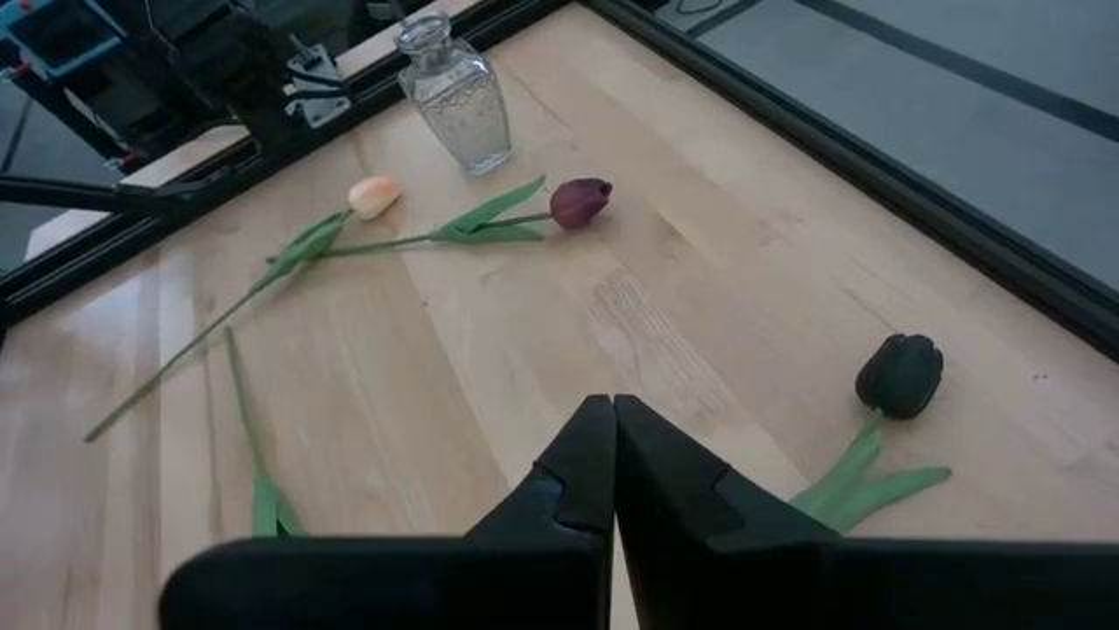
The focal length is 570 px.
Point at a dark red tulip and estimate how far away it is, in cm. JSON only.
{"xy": [581, 198], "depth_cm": 41.5}
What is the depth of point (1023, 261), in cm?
30.5
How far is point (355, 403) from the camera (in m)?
0.406
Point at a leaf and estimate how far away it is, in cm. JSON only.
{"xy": [472, 219], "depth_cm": 45.1}
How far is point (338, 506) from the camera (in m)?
0.363
